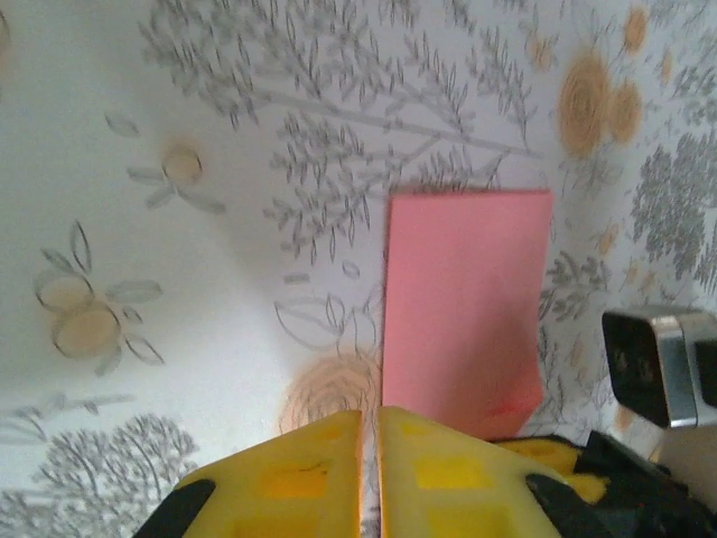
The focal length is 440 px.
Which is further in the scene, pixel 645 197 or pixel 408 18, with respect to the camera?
pixel 645 197

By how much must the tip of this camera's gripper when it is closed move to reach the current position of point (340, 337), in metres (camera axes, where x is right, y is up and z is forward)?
(-0.009, 0.013, 0.045)

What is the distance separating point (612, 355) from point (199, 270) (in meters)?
0.174

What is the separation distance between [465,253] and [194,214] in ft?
0.335

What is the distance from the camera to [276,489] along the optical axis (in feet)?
0.224

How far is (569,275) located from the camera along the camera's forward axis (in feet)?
0.723

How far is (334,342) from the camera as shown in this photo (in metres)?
0.138

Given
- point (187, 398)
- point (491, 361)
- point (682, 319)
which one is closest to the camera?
point (187, 398)

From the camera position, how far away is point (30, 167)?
8.5 cm

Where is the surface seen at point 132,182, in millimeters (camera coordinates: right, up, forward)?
(-51, 19, 96)

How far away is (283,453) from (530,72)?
167 mm

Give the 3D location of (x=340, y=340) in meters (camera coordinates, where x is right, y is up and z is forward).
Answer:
(-0.007, -0.022, 0.139)

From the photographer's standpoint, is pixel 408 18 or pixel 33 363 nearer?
pixel 33 363

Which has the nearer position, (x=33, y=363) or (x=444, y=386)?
(x=33, y=363)

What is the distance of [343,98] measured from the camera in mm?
123

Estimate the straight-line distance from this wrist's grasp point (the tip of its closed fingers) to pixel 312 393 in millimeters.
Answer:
47

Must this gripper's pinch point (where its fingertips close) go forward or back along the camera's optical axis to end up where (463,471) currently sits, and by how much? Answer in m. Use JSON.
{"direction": "back", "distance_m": 0.023}

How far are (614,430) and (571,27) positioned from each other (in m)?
0.260

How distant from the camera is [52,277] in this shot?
0.090 meters

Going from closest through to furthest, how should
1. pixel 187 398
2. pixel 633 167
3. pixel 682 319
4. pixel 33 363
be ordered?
pixel 33 363
pixel 187 398
pixel 682 319
pixel 633 167

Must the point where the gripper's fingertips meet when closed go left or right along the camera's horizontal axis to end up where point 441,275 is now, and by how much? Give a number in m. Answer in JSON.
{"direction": "right", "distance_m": 0.028}

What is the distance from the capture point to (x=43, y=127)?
0.277ft

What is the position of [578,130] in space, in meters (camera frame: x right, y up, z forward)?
(0.100, 0.064, 0.199)

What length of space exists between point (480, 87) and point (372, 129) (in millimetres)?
51

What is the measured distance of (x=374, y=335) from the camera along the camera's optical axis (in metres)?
0.148

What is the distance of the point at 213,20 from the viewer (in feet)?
0.325

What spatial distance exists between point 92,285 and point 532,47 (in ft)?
0.562
